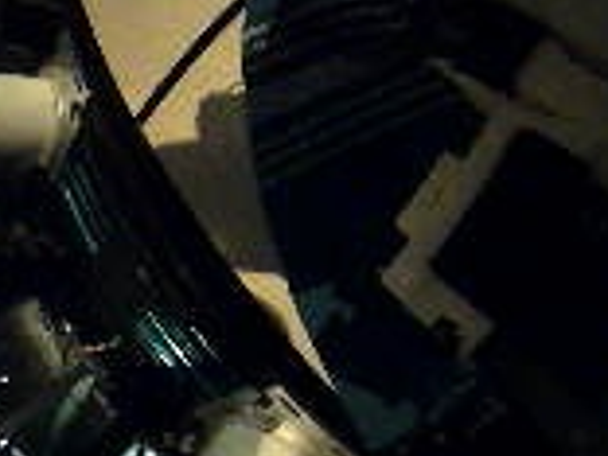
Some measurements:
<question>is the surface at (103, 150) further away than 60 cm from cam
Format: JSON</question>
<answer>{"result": false}</answer>
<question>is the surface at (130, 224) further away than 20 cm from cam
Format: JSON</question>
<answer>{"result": true}</answer>
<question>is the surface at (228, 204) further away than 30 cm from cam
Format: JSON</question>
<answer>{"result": false}</answer>
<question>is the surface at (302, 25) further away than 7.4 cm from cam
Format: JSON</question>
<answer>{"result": true}</answer>
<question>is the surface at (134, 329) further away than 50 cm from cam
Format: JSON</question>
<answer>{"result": false}</answer>
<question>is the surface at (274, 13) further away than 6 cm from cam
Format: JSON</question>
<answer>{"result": true}</answer>
